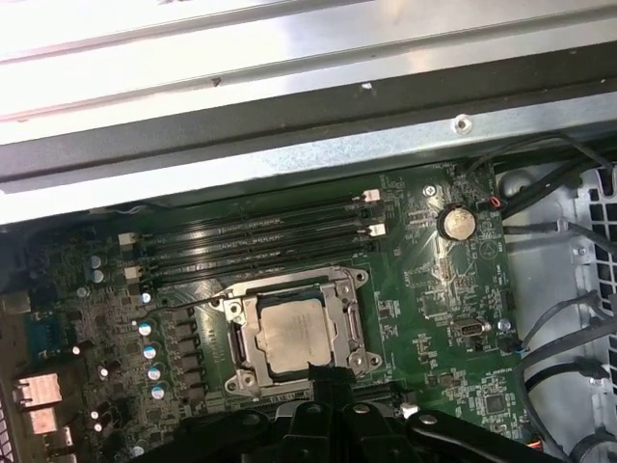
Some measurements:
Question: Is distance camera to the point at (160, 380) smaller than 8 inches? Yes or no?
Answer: no

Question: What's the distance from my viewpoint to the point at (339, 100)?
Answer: It's about 3.6 inches away.

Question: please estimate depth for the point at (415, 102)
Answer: Somewhere near 3.6 inches.

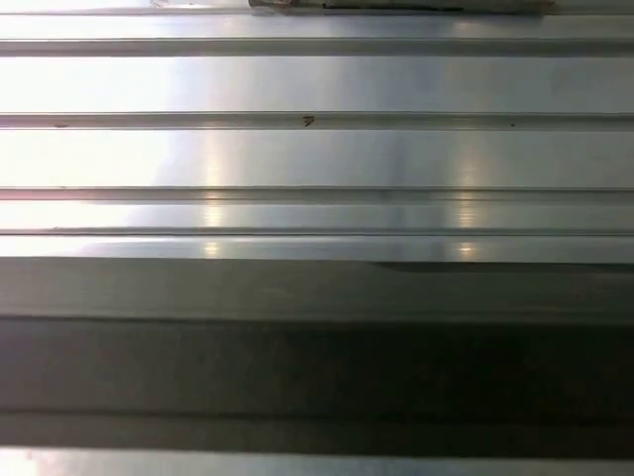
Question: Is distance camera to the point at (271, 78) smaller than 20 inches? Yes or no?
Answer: yes

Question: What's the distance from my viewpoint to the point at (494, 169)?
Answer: It's about 8.5 inches away.

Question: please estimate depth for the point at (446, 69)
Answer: Somewhere near 8.3 inches.

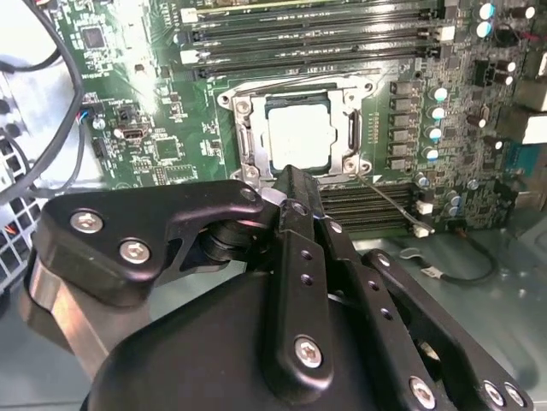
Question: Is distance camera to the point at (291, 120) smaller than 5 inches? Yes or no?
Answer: no

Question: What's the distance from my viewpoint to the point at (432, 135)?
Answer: It's about 9.0 inches away.

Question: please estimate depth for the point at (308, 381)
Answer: Somewhere near 2.4 inches.

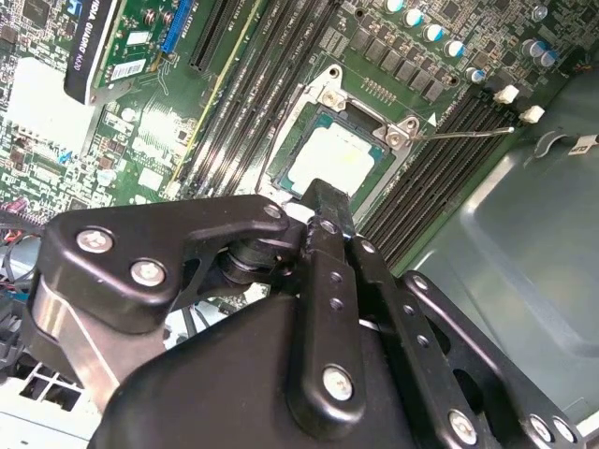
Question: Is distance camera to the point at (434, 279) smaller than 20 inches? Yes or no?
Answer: yes

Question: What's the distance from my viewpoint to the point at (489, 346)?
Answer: It's about 4.2 inches away.

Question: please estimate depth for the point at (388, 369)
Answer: Somewhere near 3.3 inches.

